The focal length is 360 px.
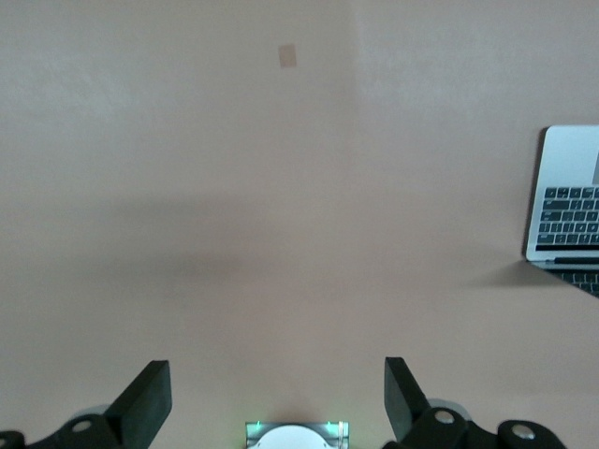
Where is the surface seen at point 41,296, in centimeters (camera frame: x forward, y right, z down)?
(62.0, -45.0, 11.7)

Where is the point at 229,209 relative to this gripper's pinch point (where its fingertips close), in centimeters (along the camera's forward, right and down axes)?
(41.2, -10.5, -9.3)

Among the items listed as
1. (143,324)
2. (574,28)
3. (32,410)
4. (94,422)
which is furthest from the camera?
(32,410)

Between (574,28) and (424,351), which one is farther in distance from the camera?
(424,351)

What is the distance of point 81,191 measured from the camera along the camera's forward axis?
0.572m

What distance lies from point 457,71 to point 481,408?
59.0cm

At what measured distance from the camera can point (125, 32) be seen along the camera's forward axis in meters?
0.511

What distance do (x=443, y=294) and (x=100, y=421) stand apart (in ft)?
1.926

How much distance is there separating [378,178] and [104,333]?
21.38 inches

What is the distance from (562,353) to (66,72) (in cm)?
92.8

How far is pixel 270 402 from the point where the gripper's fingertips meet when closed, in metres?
0.571

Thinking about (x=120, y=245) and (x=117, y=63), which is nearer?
(x=117, y=63)

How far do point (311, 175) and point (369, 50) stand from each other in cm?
19.6

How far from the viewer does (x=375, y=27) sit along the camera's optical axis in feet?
1.657

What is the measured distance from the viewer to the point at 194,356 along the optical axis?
647mm

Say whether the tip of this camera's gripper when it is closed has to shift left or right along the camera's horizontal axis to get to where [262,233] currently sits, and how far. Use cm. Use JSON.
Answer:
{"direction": "left", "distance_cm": 5.4}

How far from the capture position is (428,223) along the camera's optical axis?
0.578 m

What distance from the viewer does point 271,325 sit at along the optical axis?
0.628 m

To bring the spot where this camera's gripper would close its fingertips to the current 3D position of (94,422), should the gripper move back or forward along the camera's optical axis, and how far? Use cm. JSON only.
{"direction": "back", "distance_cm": 5.9}

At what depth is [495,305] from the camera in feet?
2.013

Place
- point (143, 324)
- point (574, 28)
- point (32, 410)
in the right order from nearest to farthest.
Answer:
1. point (574, 28)
2. point (143, 324)
3. point (32, 410)

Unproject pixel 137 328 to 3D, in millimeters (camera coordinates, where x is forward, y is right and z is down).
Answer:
(634, -290, 176)

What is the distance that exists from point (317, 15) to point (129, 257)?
0.473m

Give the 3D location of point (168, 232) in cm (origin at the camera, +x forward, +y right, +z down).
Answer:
(58.7, -21.6, 0.6)

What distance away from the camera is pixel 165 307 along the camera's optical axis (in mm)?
622

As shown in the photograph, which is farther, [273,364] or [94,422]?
[273,364]

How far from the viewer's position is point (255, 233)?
0.586 metres
